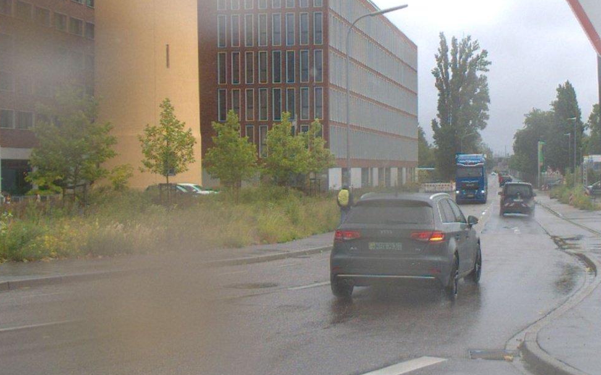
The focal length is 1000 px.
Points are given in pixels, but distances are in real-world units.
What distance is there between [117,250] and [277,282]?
6.40 meters

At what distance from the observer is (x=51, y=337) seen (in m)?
10.1

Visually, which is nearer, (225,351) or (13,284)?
(225,351)

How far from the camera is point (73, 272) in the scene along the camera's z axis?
17.2 m

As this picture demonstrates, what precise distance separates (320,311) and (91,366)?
164 inches

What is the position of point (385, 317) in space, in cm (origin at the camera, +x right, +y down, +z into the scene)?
(96, 140, 1121)

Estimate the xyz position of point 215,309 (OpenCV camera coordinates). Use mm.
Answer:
(-1043, 1438, 12404)

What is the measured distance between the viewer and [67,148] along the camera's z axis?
123ft

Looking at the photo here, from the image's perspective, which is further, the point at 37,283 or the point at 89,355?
the point at 37,283

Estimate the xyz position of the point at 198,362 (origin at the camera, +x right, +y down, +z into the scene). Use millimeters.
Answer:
(-864, 1422, 8564)

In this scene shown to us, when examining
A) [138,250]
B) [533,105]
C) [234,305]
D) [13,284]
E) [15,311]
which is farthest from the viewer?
[138,250]

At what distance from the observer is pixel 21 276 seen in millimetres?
16525

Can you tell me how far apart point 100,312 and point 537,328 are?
17.2ft

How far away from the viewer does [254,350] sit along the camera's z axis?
362 inches

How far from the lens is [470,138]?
870 centimetres

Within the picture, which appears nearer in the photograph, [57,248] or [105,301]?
[105,301]

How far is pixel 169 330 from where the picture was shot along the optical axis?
10400 millimetres

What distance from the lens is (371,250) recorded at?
514 inches

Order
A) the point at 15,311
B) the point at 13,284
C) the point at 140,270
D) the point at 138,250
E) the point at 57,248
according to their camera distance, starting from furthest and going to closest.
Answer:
1. the point at 138,250
2. the point at 57,248
3. the point at 140,270
4. the point at 13,284
5. the point at 15,311

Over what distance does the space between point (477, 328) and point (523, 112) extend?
276cm

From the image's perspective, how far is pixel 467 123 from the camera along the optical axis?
8786 mm

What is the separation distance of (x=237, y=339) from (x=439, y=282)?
12.9 feet

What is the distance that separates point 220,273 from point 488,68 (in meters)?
9.57
